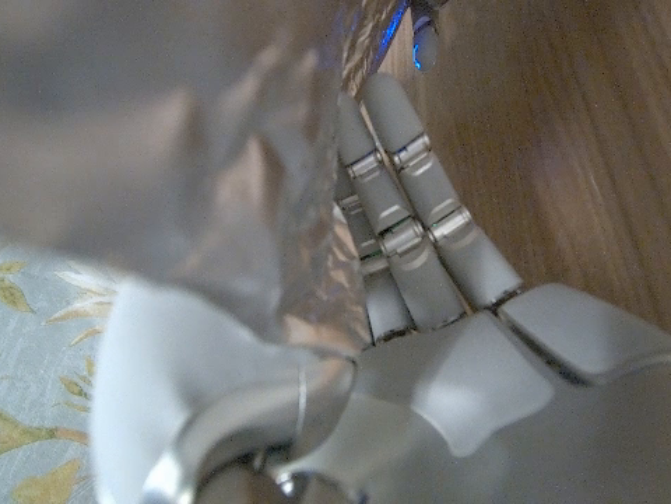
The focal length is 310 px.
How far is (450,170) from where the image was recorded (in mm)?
257

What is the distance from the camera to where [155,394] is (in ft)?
0.147

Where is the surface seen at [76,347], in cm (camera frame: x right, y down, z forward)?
(-27.9, 9.6, 35.7)

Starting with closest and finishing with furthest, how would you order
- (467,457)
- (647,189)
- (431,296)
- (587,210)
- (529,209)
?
1. (467,457)
2. (431,296)
3. (647,189)
4. (587,210)
5. (529,209)

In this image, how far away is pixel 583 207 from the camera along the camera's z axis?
0.161 m

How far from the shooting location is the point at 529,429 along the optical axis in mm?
50

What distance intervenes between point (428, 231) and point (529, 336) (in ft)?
0.146

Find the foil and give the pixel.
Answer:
[199,139]

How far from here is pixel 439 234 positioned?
0.320 ft

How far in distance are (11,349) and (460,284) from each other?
1.428 feet

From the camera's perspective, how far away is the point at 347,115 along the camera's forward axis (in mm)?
106

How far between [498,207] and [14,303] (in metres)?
0.468

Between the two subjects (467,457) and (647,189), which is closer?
(467,457)

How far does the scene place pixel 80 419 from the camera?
33.9 cm

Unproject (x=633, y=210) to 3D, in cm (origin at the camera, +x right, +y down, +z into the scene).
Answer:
(14.5, -1.8, 14.1)

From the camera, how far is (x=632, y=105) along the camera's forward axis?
5.93 inches

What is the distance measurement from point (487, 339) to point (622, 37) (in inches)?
8.02

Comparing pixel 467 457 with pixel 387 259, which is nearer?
pixel 467 457
